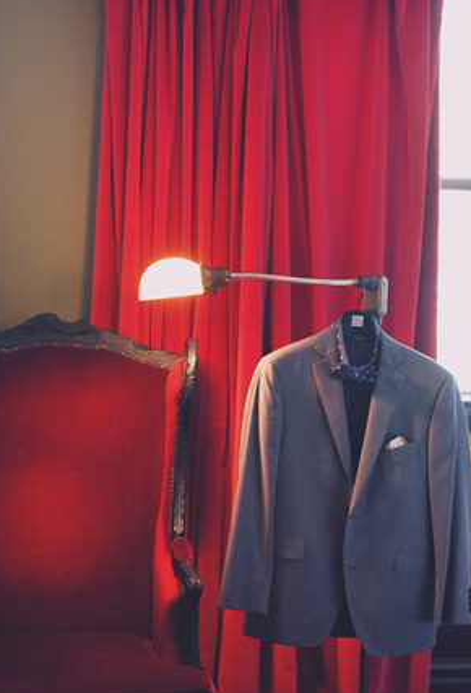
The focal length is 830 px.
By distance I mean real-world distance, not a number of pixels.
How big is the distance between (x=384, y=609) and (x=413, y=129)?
1409 mm

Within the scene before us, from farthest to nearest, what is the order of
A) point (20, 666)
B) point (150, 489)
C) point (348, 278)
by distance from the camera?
point (348, 278) > point (150, 489) > point (20, 666)

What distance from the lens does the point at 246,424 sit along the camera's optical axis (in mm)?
2101

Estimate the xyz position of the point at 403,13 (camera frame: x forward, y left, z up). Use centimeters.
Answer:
(253, -49, 97)

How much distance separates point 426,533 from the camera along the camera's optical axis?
2.03m

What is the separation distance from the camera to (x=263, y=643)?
2455 mm

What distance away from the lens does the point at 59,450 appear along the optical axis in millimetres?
2209

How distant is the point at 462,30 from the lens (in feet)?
9.71

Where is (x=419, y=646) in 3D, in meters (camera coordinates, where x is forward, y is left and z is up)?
(2.03, -0.46, -0.75)

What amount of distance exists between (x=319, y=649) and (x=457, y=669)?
49 cm

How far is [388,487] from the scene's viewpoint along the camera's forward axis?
201cm

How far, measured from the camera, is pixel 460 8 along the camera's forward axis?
2.95 m

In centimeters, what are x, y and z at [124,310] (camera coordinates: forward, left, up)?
(246, 33, 10)

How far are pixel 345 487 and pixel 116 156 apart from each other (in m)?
1.19

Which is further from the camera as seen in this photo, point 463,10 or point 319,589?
point 463,10

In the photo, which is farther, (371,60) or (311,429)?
(371,60)

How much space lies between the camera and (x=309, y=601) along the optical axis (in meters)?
1.98

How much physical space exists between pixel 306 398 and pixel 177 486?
41 cm

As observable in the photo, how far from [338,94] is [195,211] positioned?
0.55 meters

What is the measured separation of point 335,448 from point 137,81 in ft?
4.04

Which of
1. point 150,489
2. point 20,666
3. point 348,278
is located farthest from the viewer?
point 348,278

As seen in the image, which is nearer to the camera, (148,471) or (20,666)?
(20,666)

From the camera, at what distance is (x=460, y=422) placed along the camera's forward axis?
2.09 metres
